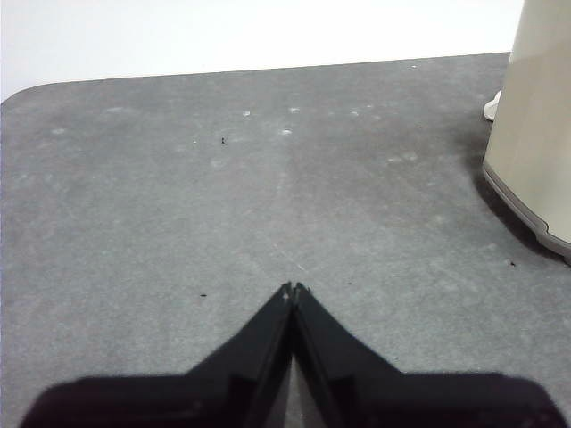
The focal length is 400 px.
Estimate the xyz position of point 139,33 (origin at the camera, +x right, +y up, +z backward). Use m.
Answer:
(-0.241, 0.287, -0.645)

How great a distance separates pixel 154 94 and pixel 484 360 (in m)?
0.555

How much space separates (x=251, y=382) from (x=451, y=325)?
0.209 metres

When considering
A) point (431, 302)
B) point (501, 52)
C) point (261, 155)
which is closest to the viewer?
point (431, 302)

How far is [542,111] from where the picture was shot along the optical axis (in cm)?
27.2

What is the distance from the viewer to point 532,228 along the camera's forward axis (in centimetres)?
29.1

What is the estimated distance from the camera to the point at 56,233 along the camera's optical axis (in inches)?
13.20

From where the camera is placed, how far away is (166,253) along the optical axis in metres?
0.309

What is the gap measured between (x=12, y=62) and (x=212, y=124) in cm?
39.5

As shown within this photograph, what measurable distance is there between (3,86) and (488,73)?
776mm

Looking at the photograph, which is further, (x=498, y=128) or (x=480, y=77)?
(x=480, y=77)

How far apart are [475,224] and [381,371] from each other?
11.06 inches

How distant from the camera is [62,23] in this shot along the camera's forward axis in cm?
62.3

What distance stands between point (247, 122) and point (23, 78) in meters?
0.423

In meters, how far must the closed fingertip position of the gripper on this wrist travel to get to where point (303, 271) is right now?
0.165

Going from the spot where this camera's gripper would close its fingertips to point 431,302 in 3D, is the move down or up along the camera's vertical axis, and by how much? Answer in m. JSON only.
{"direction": "down", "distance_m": 0.027}

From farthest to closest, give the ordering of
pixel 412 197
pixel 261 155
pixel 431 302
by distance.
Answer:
1. pixel 261 155
2. pixel 412 197
3. pixel 431 302

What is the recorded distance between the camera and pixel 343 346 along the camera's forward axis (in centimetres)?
8.8

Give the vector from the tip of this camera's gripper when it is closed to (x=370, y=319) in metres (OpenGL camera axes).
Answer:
(0.048, -0.036, -0.128)

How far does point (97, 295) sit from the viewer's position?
276 millimetres

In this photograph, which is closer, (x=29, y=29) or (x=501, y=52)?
(x=29, y=29)

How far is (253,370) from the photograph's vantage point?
7.9cm

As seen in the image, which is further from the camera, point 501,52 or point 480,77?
point 501,52

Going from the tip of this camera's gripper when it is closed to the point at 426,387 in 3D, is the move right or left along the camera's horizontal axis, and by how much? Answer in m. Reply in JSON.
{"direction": "right", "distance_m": 0.017}

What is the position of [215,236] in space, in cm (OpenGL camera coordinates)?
(-6.1, -1.8, -32.4)

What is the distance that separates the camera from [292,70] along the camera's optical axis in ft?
2.235

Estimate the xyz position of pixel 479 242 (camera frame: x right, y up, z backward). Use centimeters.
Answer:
(14.1, -2.2, -30.7)
